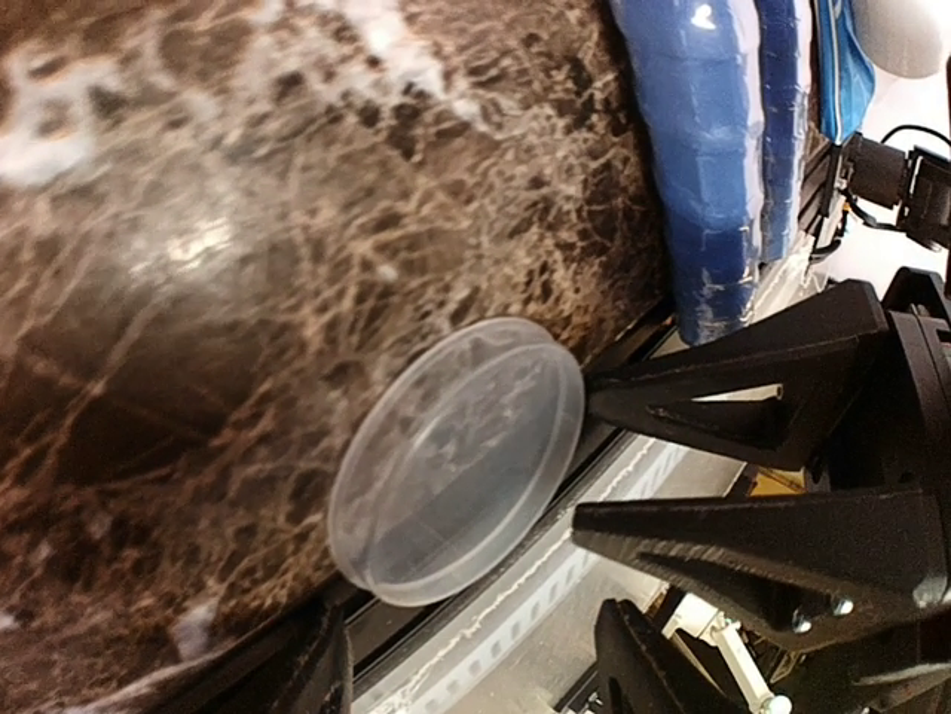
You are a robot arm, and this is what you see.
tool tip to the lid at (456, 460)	3.5 centimetres
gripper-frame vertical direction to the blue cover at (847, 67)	up
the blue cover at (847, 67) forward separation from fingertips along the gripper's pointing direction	19.0 centimetres
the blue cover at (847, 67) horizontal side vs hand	right
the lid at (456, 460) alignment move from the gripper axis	0.4 centimetres to the left, 2.7 centimetres up
